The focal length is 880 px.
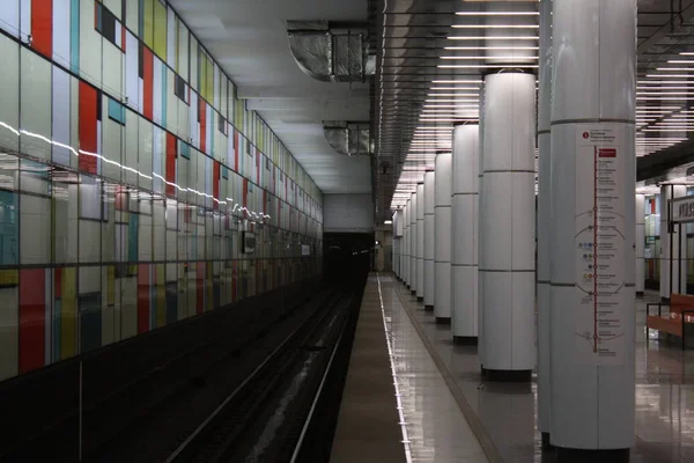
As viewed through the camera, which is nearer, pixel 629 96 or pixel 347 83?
pixel 629 96

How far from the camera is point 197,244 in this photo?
22.6 meters

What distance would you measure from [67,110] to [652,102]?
10.2m

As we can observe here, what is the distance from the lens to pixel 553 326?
7789mm

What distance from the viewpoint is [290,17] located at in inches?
791

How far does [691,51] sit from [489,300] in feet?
15.3

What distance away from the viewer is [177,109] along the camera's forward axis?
67.4 feet

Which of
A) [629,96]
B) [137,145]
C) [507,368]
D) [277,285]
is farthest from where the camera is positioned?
[277,285]

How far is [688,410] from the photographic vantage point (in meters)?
11.0

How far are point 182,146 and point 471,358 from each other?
877 cm

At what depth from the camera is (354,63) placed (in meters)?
20.5

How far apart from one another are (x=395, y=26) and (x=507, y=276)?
461 cm

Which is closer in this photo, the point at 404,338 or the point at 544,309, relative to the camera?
the point at 544,309

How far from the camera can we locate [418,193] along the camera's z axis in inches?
1478

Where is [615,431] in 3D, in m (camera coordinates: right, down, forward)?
(2.28, 1.70, 7.47)

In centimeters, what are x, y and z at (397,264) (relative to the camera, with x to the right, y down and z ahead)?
(435, 285, 7600)

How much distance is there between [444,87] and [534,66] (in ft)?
6.24

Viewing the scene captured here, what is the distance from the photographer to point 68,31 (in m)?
13.4

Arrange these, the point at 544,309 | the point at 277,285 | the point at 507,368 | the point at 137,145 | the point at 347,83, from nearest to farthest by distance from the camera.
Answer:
the point at 544,309, the point at 507,368, the point at 137,145, the point at 347,83, the point at 277,285

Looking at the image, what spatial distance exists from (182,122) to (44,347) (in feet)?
31.6

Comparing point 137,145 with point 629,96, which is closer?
point 629,96

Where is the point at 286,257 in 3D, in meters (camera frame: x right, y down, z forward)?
(-3.05, 1.31, 44.19)

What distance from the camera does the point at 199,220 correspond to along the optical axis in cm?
2284
